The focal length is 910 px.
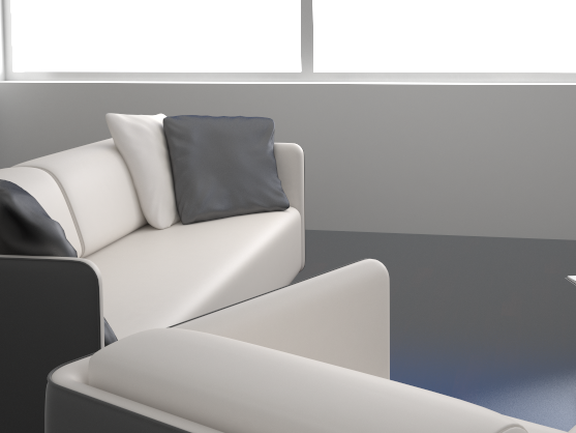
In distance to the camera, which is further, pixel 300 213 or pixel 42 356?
pixel 300 213

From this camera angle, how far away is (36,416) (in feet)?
7.14

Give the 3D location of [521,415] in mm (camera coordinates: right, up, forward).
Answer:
(712, -600, 2830)

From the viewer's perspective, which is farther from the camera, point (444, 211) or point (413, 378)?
point (444, 211)

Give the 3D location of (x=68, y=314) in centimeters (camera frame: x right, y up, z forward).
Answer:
(-49, -21, 211)

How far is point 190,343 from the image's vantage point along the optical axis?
54.5 inches

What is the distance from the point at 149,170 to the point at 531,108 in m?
2.30

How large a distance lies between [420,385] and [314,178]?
247cm

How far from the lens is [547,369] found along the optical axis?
3.19 m

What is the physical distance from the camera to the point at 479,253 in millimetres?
4832

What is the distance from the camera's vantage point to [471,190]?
5182 millimetres

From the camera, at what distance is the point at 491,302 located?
396 cm

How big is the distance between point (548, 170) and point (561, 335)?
172cm

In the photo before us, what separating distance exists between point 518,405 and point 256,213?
4.99 feet

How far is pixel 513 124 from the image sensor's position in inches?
199

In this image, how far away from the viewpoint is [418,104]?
16.9 ft

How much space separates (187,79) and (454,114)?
172cm

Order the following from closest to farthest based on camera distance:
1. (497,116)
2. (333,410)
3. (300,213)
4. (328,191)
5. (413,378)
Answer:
(333,410), (413,378), (300,213), (497,116), (328,191)

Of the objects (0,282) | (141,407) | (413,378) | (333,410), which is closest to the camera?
(333,410)

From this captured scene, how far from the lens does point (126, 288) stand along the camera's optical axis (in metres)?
2.90

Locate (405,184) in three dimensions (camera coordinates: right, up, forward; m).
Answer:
(0.69, 0.18, 5.28)

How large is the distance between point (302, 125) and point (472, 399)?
270 centimetres

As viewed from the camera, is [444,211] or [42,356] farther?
[444,211]
